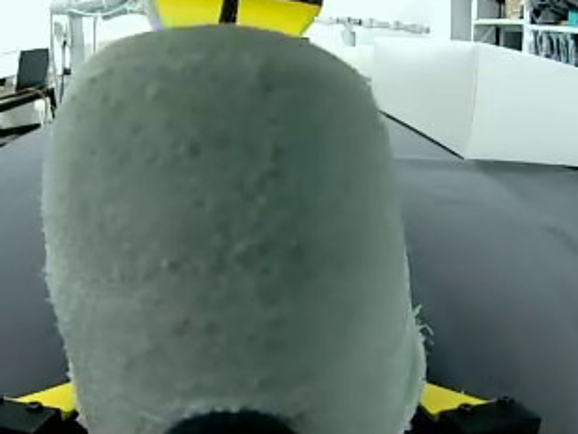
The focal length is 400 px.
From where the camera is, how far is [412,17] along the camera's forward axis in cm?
404.3

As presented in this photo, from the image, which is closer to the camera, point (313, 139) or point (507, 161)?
point (313, 139)

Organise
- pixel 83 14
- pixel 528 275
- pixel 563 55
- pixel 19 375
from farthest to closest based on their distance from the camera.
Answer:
pixel 563 55 > pixel 83 14 > pixel 528 275 > pixel 19 375

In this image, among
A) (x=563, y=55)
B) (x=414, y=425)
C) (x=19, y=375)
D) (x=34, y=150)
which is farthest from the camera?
(x=563, y=55)

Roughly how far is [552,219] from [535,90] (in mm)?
210

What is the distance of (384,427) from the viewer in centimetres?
6.5

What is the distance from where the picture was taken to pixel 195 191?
52 mm

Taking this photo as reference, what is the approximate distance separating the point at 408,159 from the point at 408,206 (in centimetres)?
13.7

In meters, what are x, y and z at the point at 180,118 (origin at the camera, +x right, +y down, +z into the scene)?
(-0.015, -0.014, 0.052)

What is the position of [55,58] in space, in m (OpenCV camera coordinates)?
(-1.213, -0.864, 1.696)

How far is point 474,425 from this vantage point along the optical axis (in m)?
0.067

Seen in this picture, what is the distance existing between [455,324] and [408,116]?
479mm

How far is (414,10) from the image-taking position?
4021 millimetres

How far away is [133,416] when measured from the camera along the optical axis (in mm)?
56

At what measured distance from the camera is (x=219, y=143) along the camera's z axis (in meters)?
0.052

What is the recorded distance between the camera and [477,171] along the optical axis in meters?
0.399

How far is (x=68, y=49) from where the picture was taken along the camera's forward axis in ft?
5.616

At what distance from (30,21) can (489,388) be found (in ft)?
17.838

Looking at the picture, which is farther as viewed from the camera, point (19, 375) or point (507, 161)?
point (507, 161)

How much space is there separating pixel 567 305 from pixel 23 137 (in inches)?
30.45

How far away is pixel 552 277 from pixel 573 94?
36.0 centimetres

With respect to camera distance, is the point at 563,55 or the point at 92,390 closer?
the point at 92,390

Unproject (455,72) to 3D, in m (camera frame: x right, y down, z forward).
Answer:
(0.208, -0.180, 0.433)
